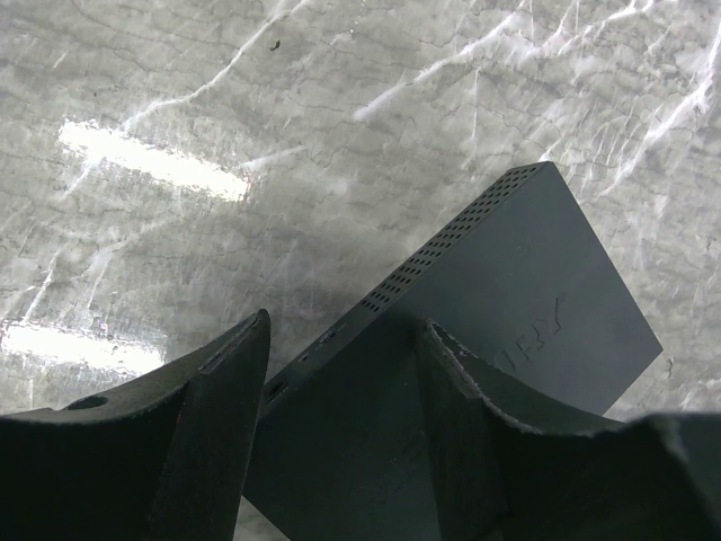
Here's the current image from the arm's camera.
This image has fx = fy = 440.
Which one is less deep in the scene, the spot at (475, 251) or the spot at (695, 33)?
the spot at (475, 251)
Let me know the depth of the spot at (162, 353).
15.4 cm
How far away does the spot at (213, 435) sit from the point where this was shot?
9.5 cm
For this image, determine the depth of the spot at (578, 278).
17.0 cm
